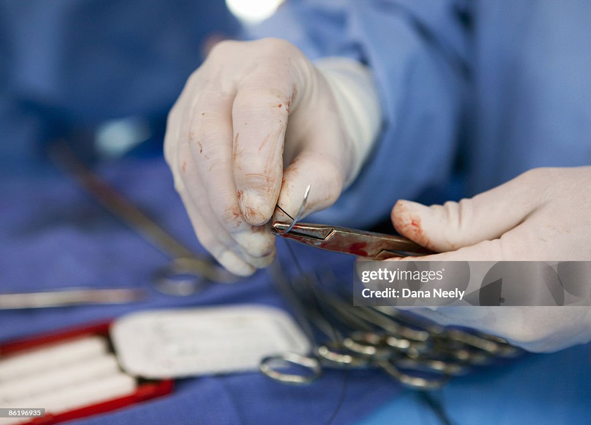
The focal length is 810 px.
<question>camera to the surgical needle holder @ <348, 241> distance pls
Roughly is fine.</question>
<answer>45cm</answer>
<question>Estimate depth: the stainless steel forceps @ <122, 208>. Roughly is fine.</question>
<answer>74cm</answer>
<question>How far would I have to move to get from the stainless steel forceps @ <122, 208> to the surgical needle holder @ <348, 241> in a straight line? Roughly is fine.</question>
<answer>35cm</answer>
